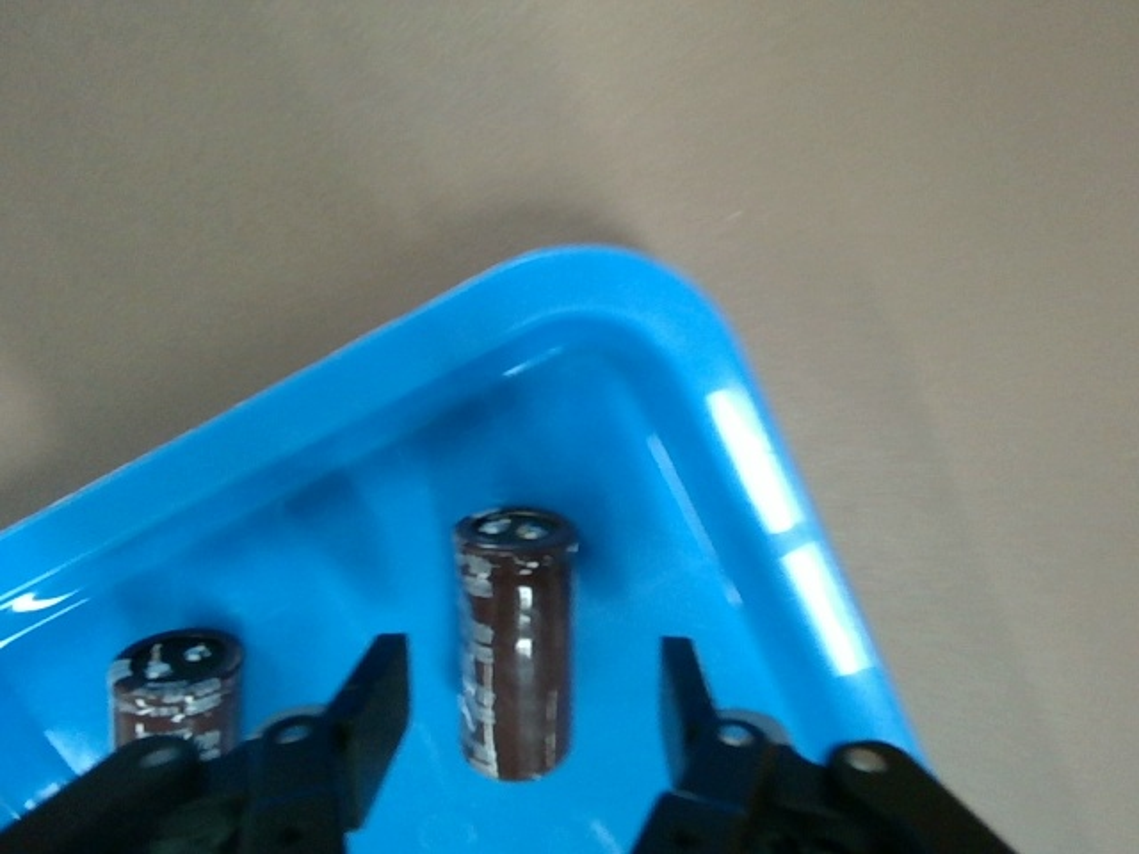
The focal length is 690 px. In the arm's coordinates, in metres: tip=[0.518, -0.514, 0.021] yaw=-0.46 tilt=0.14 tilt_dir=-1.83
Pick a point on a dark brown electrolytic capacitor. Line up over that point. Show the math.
Dark brown electrolytic capacitor: pixel (516, 641)
Where the gripper would land: (532, 687)
Gap right in the image ≈ -0.003 m
Gap up in the image ≈ 0.013 m
Image right, in the arm's axes = (cos(yaw), sin(yaw)) = (cos(-0.46), sin(-0.46)) = (0.896, -0.444)
Image up, in the arm's axes = (-sin(yaw), cos(yaw)) = (0.444, 0.896)
Move = gap right × image right + gap up × image up = -0.003 × (0.896, -0.444) + 0.013 × (0.444, 0.896) = (0.003, 0.013) m
Goal = tip + move = (0.518, -0.514) + (0.003, 0.013) = (0.521, -0.501) m
Length of the move = √(0.003² + 0.013²) = 0.013 m
Lined up to begin with (within 0.02 m)? 0.013 < 0.02, so yes
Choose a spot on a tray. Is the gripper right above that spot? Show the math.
Tray: pixel (625, 296)
Where the gripper would land: (532, 687)
Gap right in the image ≈ 0.022 m
Gap up in the image ≈ 0.093 m
Image right, in the arm's axes = (cos(yaw), sin(yaw)) = (cos(-0.46), sin(-0.46)) = (0.896, -0.444)
Image up, in the arm's axes = (-sin(yaw), cos(yaw)) = (0.444, 0.896)
Move = gap right × image right + gap up × image up = 0.022 × (0.896, -0.444) + 0.093 × (0.444, 0.896) = (0.061, 0.074) m
Goal = tip + move = (0.518, -0.514) + (0.061, 0.074) = (0.579, -0.440) m
Length of the move = √(0.061² + 0.074²) = 0.096 m
Lined up (within 0.02 m)? 0.096 ≥ 0.02, so no
